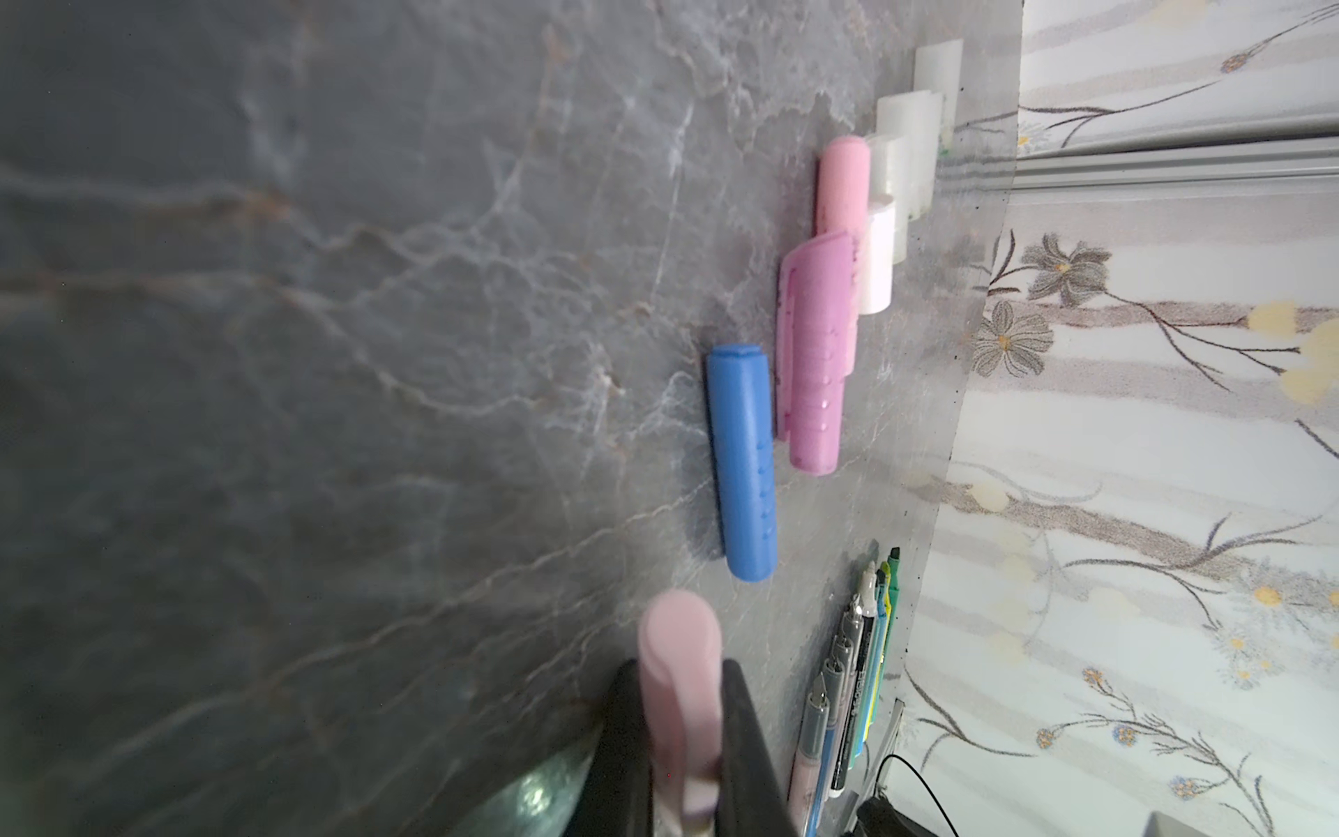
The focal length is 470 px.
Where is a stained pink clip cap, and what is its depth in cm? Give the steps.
Pixel: (681, 629)
Edges: (643, 711), (722, 711)
Span in the image = 722 − 643 = 79 px
Physical span ≈ 1.2 cm
Depth = focal length × physical span ÷ span in the image = 470 × 1.2 ÷ 79 = 7.1 cm
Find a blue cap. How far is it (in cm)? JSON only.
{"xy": [736, 364], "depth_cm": 9.2}
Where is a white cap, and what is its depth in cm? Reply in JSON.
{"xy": [881, 228], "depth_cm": 13.7}
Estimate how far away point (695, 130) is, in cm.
8.1
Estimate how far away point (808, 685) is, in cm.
22.4
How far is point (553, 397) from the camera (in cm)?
6.7
